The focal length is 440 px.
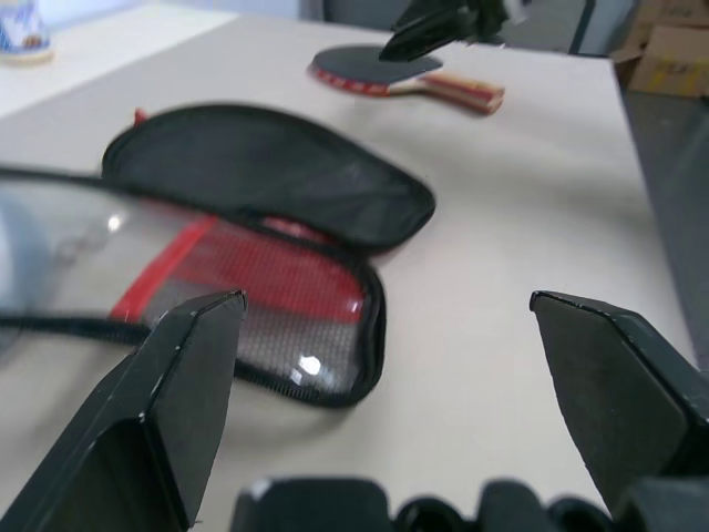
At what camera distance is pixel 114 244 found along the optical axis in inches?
10.88

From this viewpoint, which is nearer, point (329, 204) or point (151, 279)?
point (151, 279)

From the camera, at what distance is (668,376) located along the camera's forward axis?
63mm

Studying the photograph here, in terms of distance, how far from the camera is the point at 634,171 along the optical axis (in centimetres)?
37.1

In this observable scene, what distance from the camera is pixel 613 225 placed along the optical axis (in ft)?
1.020

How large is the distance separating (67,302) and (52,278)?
0.080 ft

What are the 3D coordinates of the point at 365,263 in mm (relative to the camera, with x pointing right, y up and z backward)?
(6, 4, -264)

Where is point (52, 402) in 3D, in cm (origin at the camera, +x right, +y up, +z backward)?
(-13.7, -6.0, -19.6)

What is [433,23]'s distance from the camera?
0.329m

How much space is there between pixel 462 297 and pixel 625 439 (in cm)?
18.4

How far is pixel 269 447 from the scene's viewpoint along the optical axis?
0.605ft

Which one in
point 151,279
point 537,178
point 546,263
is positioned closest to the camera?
point 151,279

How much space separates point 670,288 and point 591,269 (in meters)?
0.046

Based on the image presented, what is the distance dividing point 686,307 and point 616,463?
236 mm

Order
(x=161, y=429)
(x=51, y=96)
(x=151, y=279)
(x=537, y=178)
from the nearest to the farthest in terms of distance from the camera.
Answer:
(x=161, y=429)
(x=151, y=279)
(x=537, y=178)
(x=51, y=96)

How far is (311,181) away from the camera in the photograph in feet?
1.101

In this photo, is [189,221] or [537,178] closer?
[189,221]

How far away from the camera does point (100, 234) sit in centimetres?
28.3

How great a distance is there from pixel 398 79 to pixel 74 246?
1.235 feet

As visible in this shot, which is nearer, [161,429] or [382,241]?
[161,429]

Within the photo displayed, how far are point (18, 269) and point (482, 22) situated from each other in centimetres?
34.9

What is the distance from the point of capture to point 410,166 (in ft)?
1.192

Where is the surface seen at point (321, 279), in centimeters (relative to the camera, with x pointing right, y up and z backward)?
(-1.8, -0.5, -24.6)
